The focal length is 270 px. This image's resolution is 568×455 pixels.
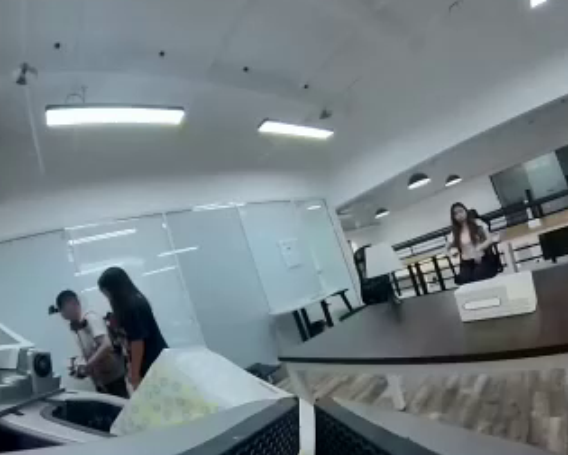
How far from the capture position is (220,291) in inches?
129.92

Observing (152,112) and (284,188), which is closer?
(152,112)

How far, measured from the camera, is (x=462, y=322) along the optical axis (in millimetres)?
761

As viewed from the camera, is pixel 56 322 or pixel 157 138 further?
pixel 157 138

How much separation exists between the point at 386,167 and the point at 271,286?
8.766 ft

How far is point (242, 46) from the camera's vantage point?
2807mm

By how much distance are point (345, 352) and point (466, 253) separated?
2.328 meters

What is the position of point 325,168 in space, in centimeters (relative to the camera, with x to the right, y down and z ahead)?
(80.9, -117.2, 536.1)

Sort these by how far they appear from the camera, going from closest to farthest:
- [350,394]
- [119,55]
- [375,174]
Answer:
1. [350,394]
2. [119,55]
3. [375,174]

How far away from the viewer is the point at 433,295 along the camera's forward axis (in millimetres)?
1287

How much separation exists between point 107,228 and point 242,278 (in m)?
1.755

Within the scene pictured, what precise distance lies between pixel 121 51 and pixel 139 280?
236.4cm

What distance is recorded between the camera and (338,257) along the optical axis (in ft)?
15.698

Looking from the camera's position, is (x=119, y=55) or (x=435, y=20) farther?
(x=435, y=20)

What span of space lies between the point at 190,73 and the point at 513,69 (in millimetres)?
4013

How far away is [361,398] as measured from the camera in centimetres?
187.4

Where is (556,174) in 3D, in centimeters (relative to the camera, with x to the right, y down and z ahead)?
(702.6, -164.1, 520.6)

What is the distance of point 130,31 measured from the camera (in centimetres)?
216.1

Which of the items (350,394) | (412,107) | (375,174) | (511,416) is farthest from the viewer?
(375,174)

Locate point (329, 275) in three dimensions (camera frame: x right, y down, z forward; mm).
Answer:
(755, 800, 4481)

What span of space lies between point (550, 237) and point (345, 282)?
3445 mm

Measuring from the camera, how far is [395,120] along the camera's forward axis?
409.2 centimetres

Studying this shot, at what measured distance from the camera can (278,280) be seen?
151.69 inches
